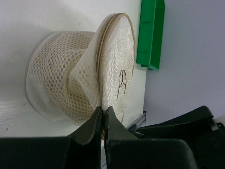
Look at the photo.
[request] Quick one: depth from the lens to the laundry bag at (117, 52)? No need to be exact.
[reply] 149 mm.
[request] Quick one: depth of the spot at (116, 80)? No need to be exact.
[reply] 156 mm.
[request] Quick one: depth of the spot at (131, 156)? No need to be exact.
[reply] 31 mm.
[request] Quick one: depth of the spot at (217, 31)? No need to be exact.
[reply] 666 mm.
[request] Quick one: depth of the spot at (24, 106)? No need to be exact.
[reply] 189 mm.
